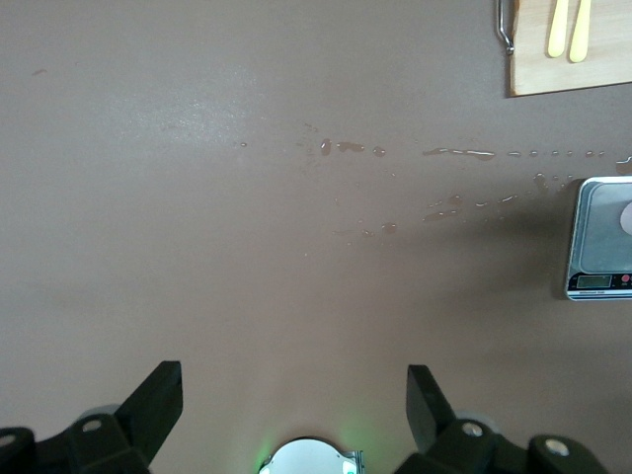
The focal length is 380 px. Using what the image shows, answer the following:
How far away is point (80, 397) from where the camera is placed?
70.7cm

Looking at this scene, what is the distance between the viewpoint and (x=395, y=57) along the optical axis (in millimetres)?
558

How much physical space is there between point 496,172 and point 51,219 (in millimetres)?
721

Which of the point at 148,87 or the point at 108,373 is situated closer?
the point at 148,87

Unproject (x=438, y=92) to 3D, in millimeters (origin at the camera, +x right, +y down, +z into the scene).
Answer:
(179, -223, 570)

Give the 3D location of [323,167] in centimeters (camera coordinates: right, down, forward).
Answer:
(0.7, -11.5, 59.9)

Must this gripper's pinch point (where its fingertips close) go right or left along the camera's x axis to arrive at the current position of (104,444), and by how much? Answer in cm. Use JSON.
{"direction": "left", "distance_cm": 4.4}

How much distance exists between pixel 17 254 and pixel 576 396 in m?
1.019

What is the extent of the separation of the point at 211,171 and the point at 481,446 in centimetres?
56.9

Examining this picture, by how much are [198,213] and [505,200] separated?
0.493 metres

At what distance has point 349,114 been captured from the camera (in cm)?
57.9

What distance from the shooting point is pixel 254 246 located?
0.632 metres

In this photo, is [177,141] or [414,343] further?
[414,343]

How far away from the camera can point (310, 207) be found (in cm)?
61.6

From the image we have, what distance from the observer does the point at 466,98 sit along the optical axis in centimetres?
57.2

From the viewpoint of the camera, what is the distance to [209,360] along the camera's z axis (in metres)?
0.687

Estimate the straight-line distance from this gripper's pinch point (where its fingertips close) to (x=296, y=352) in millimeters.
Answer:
535

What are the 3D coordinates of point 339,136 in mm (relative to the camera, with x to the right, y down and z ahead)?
(31, -160, 587)

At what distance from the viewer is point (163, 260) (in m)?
0.638

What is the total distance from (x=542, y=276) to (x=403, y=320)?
0.806 ft

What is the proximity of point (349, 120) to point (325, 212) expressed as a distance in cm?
14.6

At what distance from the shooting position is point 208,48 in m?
0.555

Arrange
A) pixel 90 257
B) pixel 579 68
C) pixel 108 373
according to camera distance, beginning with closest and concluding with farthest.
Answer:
pixel 579 68
pixel 90 257
pixel 108 373

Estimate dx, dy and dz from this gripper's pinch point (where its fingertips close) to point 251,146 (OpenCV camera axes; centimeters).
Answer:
(-9.4, -20.8, 42.7)

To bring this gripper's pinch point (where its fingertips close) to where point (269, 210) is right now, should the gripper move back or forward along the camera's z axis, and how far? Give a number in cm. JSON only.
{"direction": "forward", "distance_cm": 45.2}

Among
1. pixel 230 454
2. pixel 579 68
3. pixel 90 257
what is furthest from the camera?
pixel 230 454
